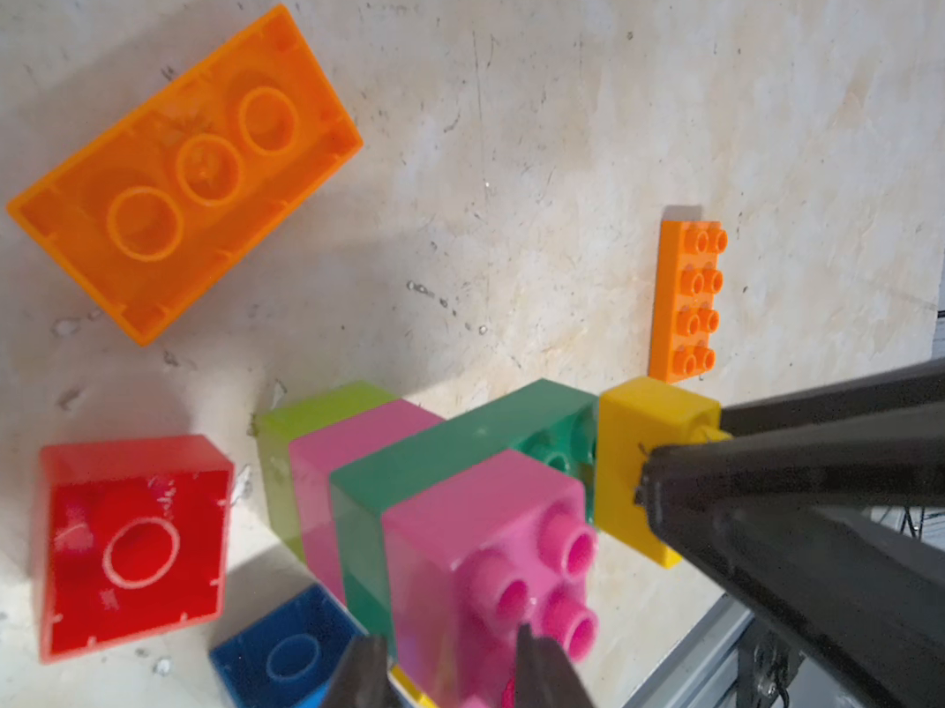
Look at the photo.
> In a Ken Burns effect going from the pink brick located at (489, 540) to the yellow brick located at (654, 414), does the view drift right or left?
right
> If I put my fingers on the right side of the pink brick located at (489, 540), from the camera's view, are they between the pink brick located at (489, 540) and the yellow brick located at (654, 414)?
yes
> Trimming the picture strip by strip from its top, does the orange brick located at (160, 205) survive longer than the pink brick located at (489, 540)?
no
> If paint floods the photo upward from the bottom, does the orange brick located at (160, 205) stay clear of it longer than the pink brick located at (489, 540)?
yes
